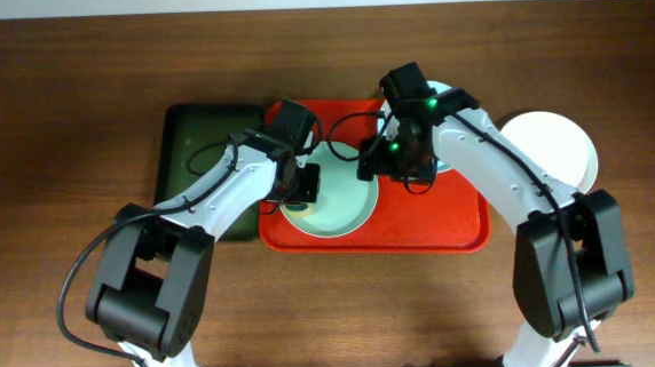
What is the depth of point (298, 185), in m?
0.804
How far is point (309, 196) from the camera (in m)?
0.821
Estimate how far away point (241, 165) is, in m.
0.600
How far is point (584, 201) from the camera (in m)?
0.474
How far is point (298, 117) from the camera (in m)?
0.726
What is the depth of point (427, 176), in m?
0.801
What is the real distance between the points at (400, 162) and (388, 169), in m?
0.027
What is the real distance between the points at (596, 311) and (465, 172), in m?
0.192
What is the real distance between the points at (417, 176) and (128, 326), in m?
0.470
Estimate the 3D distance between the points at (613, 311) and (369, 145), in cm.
41.2
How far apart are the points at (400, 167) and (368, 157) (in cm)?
5.8
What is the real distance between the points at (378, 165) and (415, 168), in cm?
5.5
